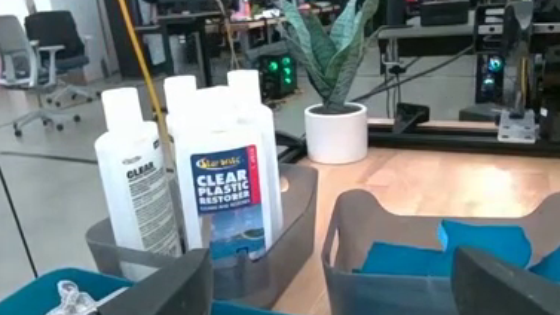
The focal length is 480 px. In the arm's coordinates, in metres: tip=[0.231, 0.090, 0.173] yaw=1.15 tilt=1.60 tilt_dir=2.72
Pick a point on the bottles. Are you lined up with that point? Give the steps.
Bottles: pixel (195, 177)
Going straight down, the gripper lands: below the image
Gap right in the image ~ -0.078 m
Gap up in the image ~ 0.226 m
Image right, in the arm's axes = (cos(yaw), sin(yaw)) = (cos(1.15), sin(1.15)) = (0.408, 0.913)
Image up, in the arm's axes = (-sin(yaw), cos(yaw)) = (-0.913, 0.408)
Move = gap right * image right + gap up * image up = -0.078 * (0.408, 0.913) + 0.226 * (-0.913, 0.408) = (-0.238, 0.021) m
Target = tip + move = (0.231, 0.090) + (-0.238, 0.021) = (-0.007, 0.111) m
Distance to move = sqrt((-0.238)**2 + 0.021**2) = 0.239 m
Lined up (within 0.02 m)? 0.239 >= 0.02, so no
